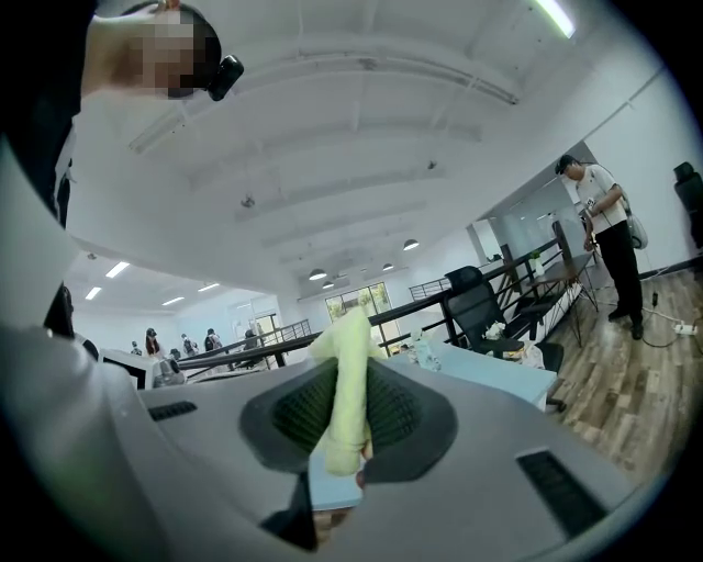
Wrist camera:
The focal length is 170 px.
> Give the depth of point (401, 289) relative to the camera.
710.7 centimeters
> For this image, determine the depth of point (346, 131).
218.1 centimeters
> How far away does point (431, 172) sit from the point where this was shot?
376.2 centimeters
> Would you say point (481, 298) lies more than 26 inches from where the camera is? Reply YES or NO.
YES
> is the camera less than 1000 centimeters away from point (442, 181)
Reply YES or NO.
YES
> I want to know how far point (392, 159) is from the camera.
311.8 centimeters
